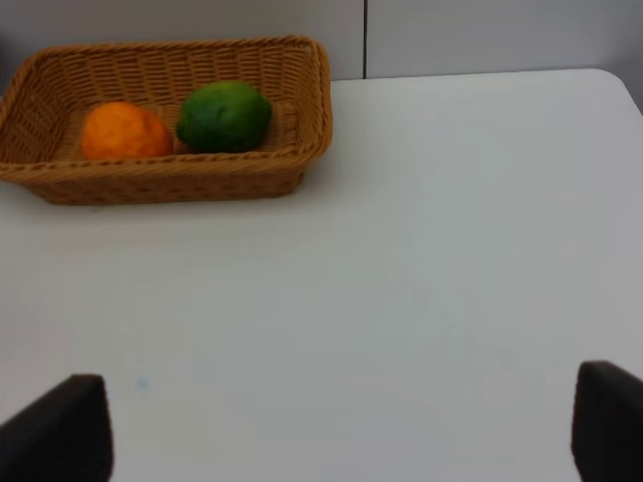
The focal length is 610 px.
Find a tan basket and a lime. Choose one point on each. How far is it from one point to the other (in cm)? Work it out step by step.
Tan basket: at (61, 82), depth ≈ 62.9 cm
Lime: at (224, 117), depth ≈ 54.3 cm
Gap across the image ≈ 18.6 cm
Depth gap = 62.9 - 54.3 = 8.6 cm
Straight-line distance = √(gap across the image² + depth gap²) = √(18.6² + 8.6²) = 20.5 cm
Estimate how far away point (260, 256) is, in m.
0.508
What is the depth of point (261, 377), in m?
0.429
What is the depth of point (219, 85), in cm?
55.9
